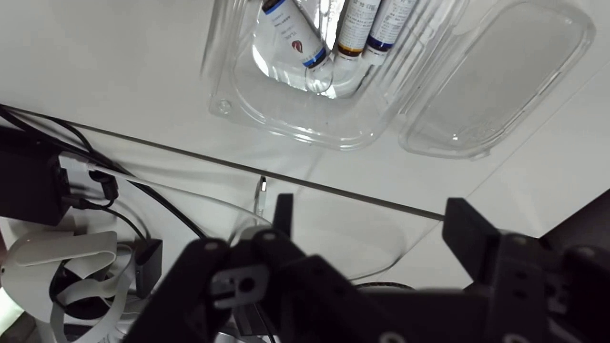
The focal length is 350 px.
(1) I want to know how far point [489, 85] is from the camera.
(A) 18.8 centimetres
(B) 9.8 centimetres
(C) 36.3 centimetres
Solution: (C)
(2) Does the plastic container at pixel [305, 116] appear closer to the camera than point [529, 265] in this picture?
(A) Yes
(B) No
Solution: (B)
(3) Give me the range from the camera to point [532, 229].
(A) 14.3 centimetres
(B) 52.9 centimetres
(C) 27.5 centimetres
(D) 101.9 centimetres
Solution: (B)
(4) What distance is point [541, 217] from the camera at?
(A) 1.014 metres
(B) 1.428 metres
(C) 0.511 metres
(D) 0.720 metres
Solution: (C)
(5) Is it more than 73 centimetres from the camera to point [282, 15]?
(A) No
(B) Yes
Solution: (A)
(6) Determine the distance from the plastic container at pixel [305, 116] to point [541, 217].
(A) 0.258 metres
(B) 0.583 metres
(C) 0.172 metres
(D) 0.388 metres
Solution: (D)
